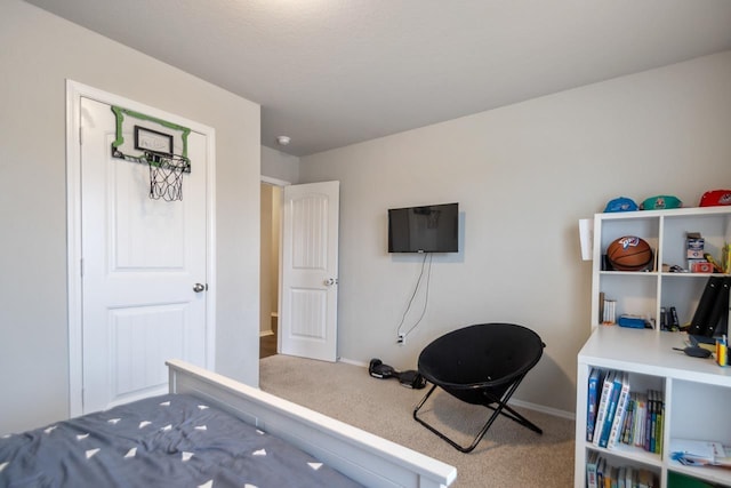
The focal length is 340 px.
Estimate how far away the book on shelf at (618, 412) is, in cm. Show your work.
Edges: (628, 377), (610, 448)
Actual size ≈ 31.5 cm
Apparent size = √((628 − 610)² + (448 − 377)²) = 73 px
Depth = focal length × actual size ÷ apparent size = 340 × 31.5 ÷ 73 = 146.7 cm
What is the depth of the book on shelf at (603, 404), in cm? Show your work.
Edges: (611, 372), (595, 445)
Actual size ≈ 32.8 cm
Apparent size = √((611 − 595)² + (445 − 372)²) = 75 px
Depth = focal length × actual size ÷ apparent size = 340 × 32.8 ÷ 75 = 148.7 cm
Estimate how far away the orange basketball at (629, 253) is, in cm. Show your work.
Edges: (606, 253), (653, 253)
Actual size ≈ 29.9 cm
Apparent size = 653 − 606 = 47 px
Depth = focal length × actual size ÷ apparent size = 340 × 29.9 ÷ 47 = 216.3 cm
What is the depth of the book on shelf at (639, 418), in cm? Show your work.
Edges: (641, 396), (638, 446)
Actual size ≈ 21.8 cm
Apparent size = √((641 − 638)² + (446 − 396)²) = 50 px
Depth = focal length × actual size ÷ apparent size = 340 × 21.8 ÷ 50 = 148.2 cm
